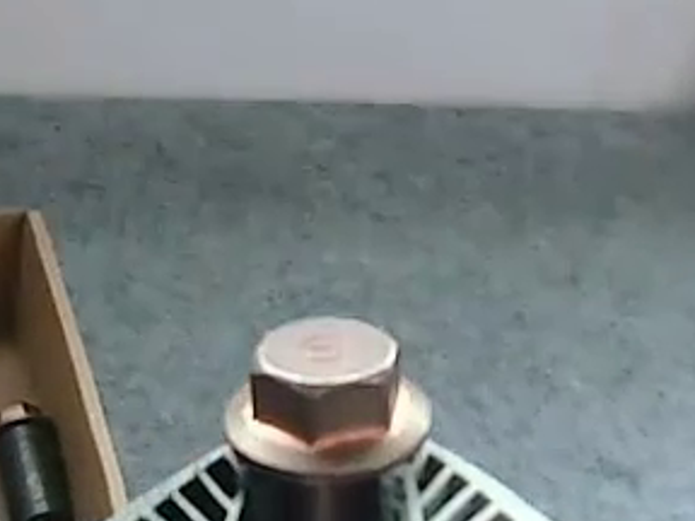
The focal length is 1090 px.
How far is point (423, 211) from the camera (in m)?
0.513
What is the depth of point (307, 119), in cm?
54.7
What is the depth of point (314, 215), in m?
0.488
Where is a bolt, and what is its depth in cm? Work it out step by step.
Location: (348, 375)
Opposite edges: (249, 383), (399, 383)
Apparent span = 399 - 249 = 150 px
Physical span: about 1.6 cm
Depth = focal length * physical span / apparent span = 1090 * 1.6 / 150 = 11.6 cm
